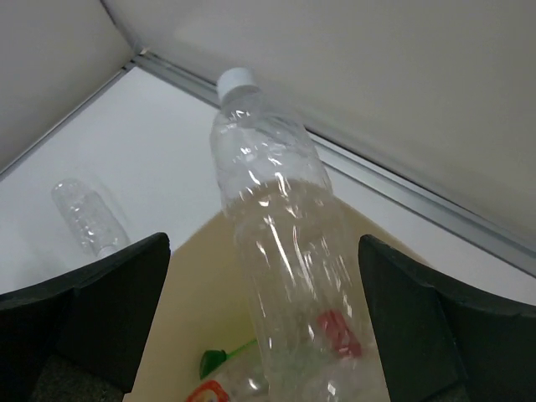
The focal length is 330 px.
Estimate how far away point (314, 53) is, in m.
0.436
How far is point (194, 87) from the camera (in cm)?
75.5
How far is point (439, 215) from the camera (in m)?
0.470
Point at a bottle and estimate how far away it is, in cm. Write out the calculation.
Position in the image: (101, 236)
Edges: (70, 229), (105, 205)
Span in the image = √((105 - 70)² + (229 - 205)²) = 42 px
Actual span ≈ 7.4 cm
Depth = focal length · actual span / span in the image = 330 · 7.4 / 42 = 58.1 cm
